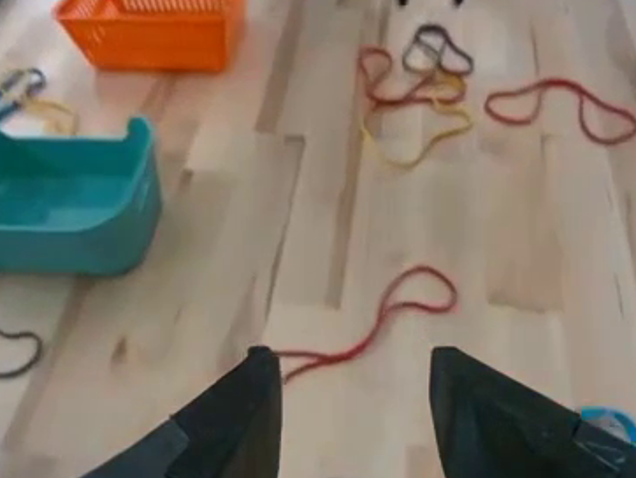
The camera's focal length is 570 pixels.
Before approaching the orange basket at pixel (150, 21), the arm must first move 0.137 m left and 0.088 m up.
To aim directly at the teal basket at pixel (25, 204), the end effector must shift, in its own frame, down.
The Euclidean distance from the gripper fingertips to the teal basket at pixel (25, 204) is 0.375 m.
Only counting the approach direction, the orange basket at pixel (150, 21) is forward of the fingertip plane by 0.402 m.
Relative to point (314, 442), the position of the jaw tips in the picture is higher.
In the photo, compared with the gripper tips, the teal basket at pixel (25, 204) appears higher.
